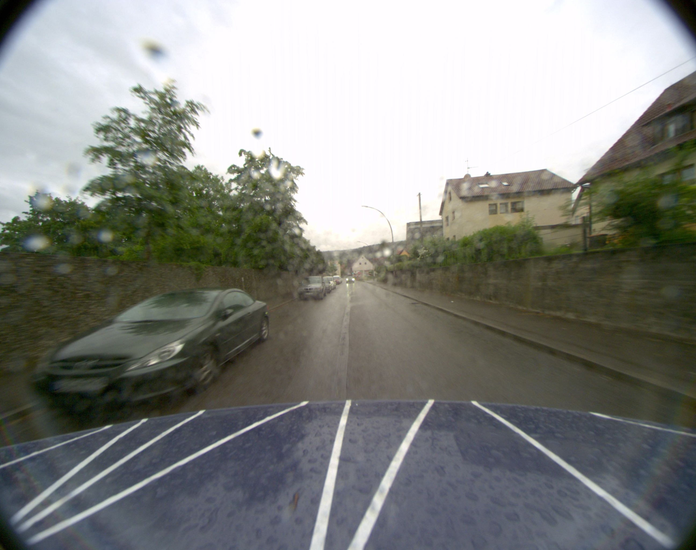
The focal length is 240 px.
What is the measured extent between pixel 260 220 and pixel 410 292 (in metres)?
12.9

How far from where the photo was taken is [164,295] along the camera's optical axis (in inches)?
325

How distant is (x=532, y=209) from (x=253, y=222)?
2647 centimetres

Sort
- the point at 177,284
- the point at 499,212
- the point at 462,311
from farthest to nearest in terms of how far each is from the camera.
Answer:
the point at 499,212
the point at 462,311
the point at 177,284

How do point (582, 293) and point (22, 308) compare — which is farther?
point (582, 293)

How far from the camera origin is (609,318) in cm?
540

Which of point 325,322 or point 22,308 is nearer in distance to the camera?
point 22,308

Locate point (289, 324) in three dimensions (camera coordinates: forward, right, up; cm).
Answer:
(876, -214, -169)

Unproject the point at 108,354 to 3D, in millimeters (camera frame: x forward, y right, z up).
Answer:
(2857, -2814, -892)

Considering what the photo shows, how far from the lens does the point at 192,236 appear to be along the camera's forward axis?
347 inches

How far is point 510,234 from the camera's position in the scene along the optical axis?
10108 millimetres

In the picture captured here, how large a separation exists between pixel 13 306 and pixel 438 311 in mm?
11671

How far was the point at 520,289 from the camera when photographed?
8270 millimetres

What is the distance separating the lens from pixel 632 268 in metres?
4.99

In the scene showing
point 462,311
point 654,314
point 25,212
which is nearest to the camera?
point 654,314

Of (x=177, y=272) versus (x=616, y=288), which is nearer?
(x=616, y=288)

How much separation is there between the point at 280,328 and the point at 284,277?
51.5ft

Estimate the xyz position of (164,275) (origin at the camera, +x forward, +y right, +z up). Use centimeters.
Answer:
(833, -631, 9)

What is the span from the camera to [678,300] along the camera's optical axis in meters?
4.27

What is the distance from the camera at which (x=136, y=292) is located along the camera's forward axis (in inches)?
282

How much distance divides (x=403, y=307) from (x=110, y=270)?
11.2m

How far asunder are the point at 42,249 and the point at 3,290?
124 ft

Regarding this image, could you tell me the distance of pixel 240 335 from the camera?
470cm
